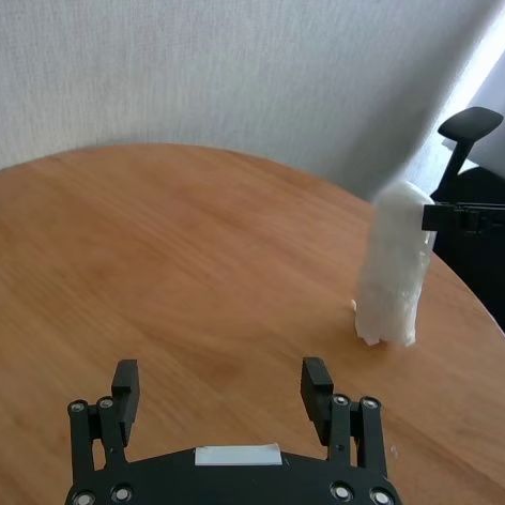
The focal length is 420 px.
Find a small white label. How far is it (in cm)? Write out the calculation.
Position in the image: (234, 455)
Endpoints: (195, 455), (280, 455)
Span in pixels = 280 - 195 = 85 px
Real span ≈ 2.3 cm
Depth = focal length * real span / span in pixels = 420 * 2.3 / 85 = 11.4 cm
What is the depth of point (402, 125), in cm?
105.9
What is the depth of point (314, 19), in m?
0.637
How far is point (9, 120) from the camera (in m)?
0.453
